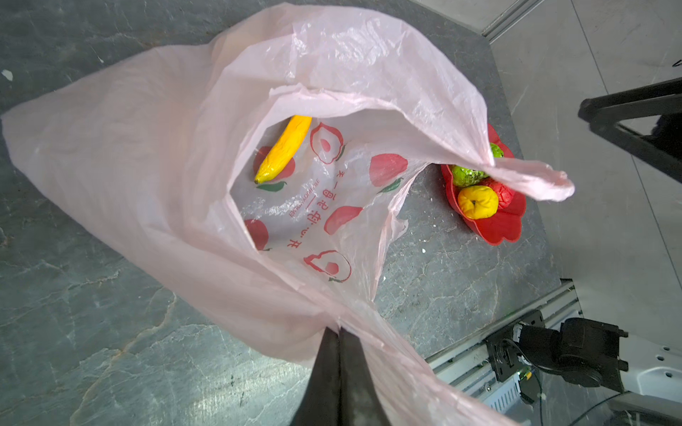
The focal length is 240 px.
what depth is the point at (607, 274) at
In centimetres, please. Tell me briefly. -> From where the picture was taken, the point at (607, 274) is about 60.8 centimeters away.
what depth is the point at (190, 27) at
In centimetres, please. Tell me briefly. -> From where the picture was taken, the point at (190, 27) is about 31.8 centimeters away.
what depth is the point at (155, 325) at
In centimetres, please. Tell me briefly. -> From where the picture was taken, the point at (155, 325) is about 23.6 centimeters away.
what depth is the point at (517, 70) at
In centimetres, please. Tell me briefly. -> From where the picture was taken, the point at (517, 70) is about 74.0 centimeters away.
what depth is the point at (616, 353) at
In centimetres, please. Tell me briefly. -> From where the picture was taken, the point at (616, 353) is about 34.9 centimeters away.
